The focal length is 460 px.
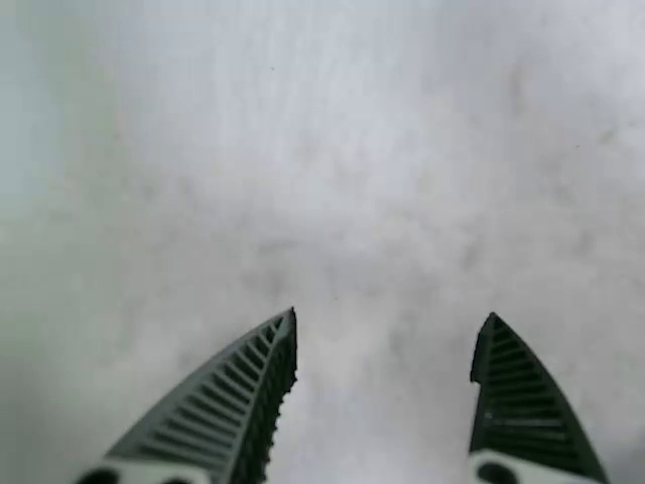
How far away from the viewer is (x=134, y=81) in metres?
0.131

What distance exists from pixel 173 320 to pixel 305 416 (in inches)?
1.91

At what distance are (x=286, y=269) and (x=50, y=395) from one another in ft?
0.273

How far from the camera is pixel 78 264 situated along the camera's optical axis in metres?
0.137

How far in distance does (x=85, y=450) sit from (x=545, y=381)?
0.132 meters

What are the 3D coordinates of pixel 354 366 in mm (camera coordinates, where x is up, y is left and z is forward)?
(-38, -12, 133)

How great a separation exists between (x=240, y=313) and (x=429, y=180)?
0.066 m

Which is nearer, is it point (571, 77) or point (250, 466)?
point (250, 466)

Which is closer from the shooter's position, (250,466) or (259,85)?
(250,466)

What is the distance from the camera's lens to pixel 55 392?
0.463ft

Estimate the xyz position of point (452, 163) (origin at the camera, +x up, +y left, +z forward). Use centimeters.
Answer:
(2.0, -3.9, 12.6)

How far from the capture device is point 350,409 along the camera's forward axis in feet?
0.441

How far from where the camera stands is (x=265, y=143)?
0.130 m

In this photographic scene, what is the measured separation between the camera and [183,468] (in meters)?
0.075

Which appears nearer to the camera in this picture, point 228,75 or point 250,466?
point 250,466

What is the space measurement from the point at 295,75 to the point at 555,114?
71 millimetres

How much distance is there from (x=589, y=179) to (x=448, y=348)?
0.195ft

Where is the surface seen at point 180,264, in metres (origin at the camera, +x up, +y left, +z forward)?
(-0.008, 0.038, 0.135)

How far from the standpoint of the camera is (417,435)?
13.4cm

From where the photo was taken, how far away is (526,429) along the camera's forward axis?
0.265 ft

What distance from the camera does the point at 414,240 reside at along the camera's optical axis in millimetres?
129
